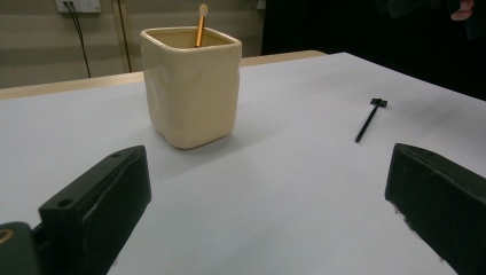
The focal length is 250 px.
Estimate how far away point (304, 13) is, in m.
1.442
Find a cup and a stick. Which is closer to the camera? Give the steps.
Cup: pixel (191, 86), depth ~ 22.8 cm
Stick: pixel (201, 26), depth ~ 27.8 cm
Comparison: 22.8 < 27.8
Closer to the camera: cup
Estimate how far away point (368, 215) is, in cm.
22.4
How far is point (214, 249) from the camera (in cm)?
18.5
